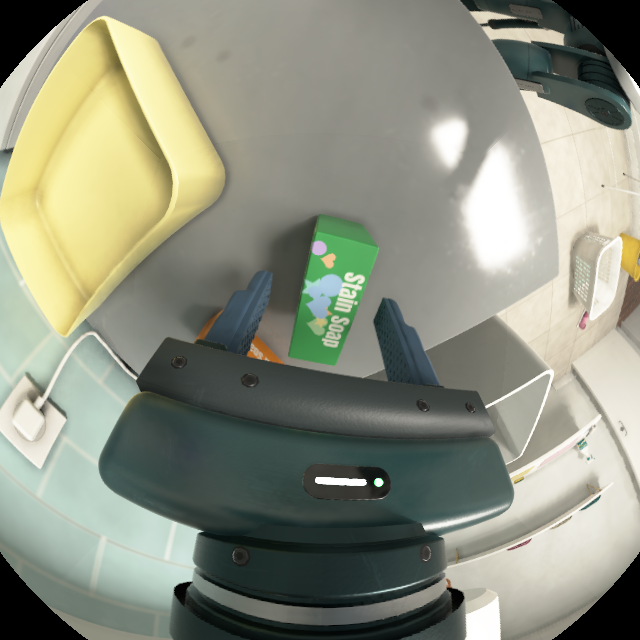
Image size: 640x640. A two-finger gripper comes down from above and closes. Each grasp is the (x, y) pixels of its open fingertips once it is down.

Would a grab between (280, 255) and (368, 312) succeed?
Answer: Yes

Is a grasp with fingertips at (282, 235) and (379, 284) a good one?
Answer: Yes

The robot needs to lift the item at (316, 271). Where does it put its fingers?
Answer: [[286, 278], [365, 296]]

